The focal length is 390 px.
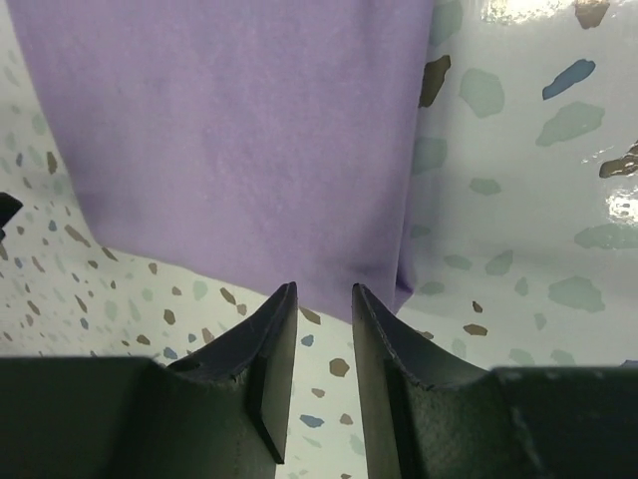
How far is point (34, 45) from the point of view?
0.239 metres

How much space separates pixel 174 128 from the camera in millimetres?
216

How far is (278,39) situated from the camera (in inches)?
6.59

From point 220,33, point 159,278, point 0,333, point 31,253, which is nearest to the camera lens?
point 220,33

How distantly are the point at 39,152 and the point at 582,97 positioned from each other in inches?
13.67

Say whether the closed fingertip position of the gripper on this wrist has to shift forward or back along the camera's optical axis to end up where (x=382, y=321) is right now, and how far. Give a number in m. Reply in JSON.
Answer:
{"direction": "back", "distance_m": 0.048}

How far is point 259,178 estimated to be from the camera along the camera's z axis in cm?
20.1

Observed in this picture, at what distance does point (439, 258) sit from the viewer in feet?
0.576

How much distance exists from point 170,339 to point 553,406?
0.321 metres

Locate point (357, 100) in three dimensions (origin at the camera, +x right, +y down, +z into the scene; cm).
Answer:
(1.2, -5.9, 16.0)

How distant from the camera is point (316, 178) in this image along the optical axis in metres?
0.185

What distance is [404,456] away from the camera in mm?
63

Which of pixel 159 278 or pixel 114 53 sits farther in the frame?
pixel 159 278

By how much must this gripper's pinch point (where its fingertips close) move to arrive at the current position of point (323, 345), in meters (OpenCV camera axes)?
(-0.001, 0.041, 0.083)

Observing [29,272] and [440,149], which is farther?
[29,272]

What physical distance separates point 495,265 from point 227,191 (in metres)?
0.140

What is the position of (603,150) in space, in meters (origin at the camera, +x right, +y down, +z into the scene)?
(0.093, -0.032, 0.131)

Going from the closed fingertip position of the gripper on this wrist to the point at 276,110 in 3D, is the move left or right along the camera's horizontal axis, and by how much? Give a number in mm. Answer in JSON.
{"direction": "left", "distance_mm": 22}

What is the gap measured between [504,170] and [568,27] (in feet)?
0.159

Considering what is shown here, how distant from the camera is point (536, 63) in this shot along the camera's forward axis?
0.130 meters

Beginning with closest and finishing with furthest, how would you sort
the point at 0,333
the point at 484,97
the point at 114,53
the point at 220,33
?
the point at 484,97, the point at 220,33, the point at 114,53, the point at 0,333

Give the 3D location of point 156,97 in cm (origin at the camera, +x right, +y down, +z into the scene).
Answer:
(-9.3, -8.1, 21.3)

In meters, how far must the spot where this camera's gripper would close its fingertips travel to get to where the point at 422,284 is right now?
0.058

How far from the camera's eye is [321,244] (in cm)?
19.7

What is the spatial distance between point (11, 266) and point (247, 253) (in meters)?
0.341

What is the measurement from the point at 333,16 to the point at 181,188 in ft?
0.431
